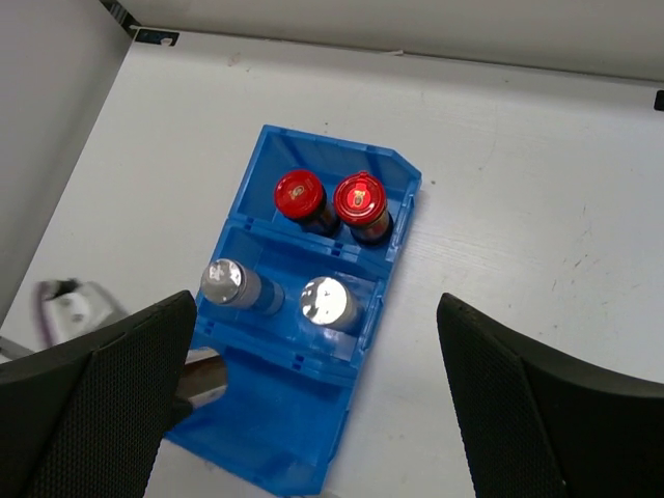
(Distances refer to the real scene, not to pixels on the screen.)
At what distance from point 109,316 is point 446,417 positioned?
44.4 centimetres

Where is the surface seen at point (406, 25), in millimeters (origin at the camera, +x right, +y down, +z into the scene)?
(122, -378, 663)

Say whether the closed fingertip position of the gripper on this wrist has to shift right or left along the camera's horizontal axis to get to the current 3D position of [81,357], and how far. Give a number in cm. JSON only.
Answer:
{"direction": "left", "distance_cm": 4.7}

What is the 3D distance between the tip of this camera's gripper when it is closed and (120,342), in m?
0.068

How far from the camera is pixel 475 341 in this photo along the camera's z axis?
4.27 inches

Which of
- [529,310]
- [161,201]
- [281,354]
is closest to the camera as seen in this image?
[281,354]

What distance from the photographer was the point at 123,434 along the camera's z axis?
100mm

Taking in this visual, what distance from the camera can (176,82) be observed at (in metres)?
0.822

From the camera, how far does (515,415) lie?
3.35 inches

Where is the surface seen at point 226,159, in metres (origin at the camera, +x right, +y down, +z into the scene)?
(-0.193, -0.176, 0.744)

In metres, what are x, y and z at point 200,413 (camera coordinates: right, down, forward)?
(-0.202, 0.243, 0.620)

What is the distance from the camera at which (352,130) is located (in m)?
0.696

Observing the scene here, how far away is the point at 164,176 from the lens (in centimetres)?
76.8

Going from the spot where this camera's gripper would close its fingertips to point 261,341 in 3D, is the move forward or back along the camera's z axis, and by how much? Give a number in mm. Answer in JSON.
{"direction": "forward", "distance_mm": 374}

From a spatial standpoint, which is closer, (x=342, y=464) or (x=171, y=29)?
(x=342, y=464)

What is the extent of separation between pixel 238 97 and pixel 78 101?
36.8cm

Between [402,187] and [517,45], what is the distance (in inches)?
11.36

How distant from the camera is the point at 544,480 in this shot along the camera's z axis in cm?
7.5

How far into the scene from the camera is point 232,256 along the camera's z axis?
1.975 ft

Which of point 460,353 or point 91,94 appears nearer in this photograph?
point 460,353

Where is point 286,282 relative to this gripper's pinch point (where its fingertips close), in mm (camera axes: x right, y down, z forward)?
(-66, 28, 504)

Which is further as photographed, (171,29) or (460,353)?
(171,29)

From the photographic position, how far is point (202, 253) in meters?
0.706

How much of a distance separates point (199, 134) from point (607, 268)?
71.2cm

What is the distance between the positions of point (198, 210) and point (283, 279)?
0.215m

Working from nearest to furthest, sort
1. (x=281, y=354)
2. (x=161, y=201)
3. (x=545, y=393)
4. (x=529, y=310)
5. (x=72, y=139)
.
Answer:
1. (x=545, y=393)
2. (x=281, y=354)
3. (x=529, y=310)
4. (x=161, y=201)
5. (x=72, y=139)

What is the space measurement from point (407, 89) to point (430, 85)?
0.125 ft
